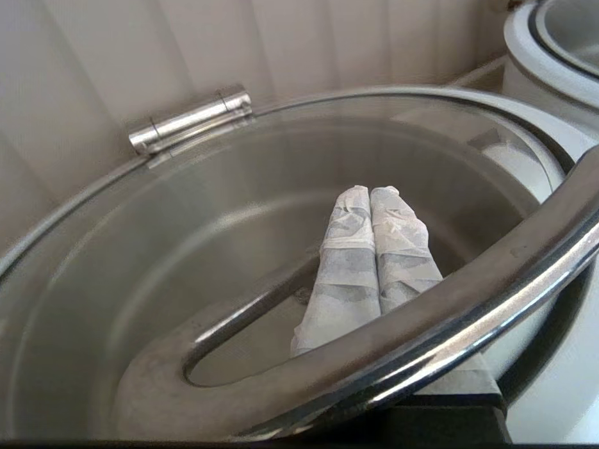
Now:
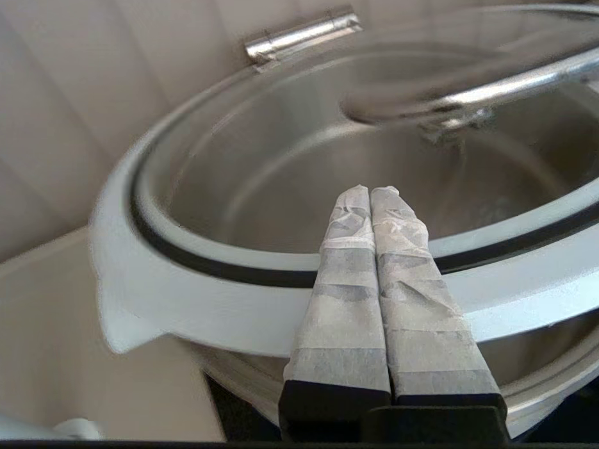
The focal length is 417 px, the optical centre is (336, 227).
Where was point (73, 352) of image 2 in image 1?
out of view
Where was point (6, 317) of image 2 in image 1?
out of view
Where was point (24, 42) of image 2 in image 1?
out of view
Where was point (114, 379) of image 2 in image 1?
out of view
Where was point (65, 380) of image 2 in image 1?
out of view
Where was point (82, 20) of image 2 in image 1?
out of view
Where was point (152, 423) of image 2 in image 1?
out of view
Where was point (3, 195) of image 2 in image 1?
out of view
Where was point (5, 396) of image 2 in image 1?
out of view
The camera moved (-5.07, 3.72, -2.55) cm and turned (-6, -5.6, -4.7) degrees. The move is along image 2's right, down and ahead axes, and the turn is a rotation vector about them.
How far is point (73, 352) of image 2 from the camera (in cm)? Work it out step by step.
In image 1: out of view, so can't triangulate
Depth by eye ≈ 35.0 cm
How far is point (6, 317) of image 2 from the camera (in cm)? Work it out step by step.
In image 1: out of view, so can't triangulate
Depth by eye ≈ 38.6 cm
